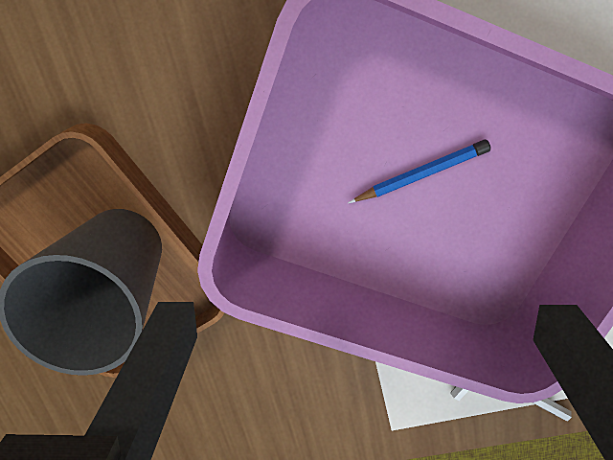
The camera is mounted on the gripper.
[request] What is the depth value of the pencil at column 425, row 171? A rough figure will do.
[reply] Estimated at 0.31 m.
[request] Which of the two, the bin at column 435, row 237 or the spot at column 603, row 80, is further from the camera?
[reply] That would be the bin at column 435, row 237.
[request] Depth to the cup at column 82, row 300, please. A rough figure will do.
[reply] Maybe 0.31 m.
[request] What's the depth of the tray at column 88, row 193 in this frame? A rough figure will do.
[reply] Estimated at 0.32 m.
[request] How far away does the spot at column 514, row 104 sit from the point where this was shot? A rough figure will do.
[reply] It's 0.30 m away.
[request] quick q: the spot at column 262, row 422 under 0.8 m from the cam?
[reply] yes
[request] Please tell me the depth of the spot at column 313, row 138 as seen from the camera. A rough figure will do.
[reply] Its depth is about 0.31 m.
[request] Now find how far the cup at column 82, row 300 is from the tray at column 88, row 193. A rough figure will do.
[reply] Roughly 0.06 m in a straight line.
